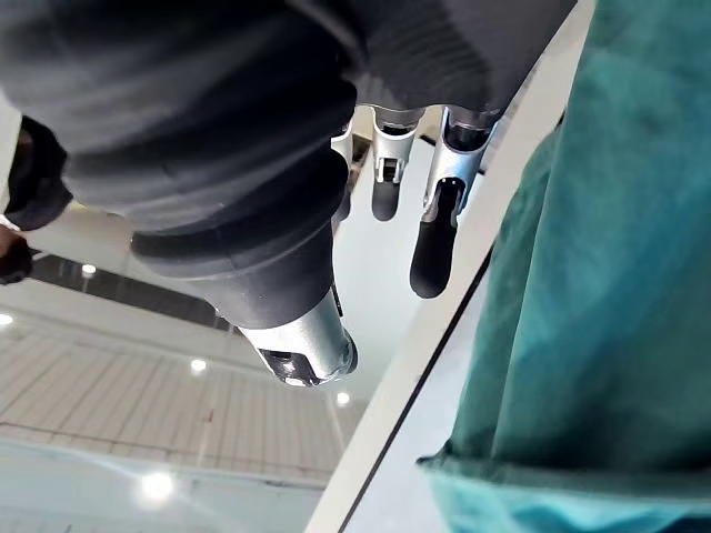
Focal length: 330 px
The actual distance between the point at column 662, row 96 and the point at column 633, row 384 is close to 7.1 cm.
From the lens, the point at column 330, row 318 is about 8.8 cm away.
Of the pair the point at column 662, row 96 and the point at column 402, row 157, the one farther out is the point at column 402, row 157.
The distance between the camera and the point at column 198, row 225 comes out to 5.7 cm.
The camera is separated from the point at column 328, row 200 by 6.4 cm.
The point at column 633, row 384 sits 7.0 cm from the camera.
